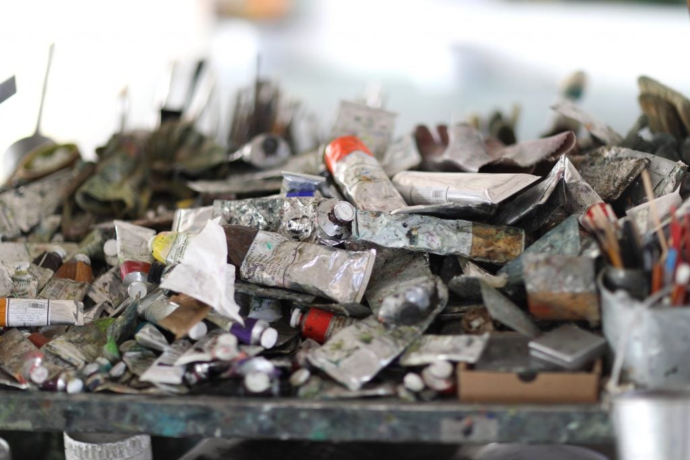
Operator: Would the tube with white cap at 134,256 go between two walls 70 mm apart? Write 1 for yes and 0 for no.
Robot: 1
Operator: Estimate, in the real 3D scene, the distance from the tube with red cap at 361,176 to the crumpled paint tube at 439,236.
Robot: Around 127 mm
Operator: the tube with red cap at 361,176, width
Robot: Around 46 mm
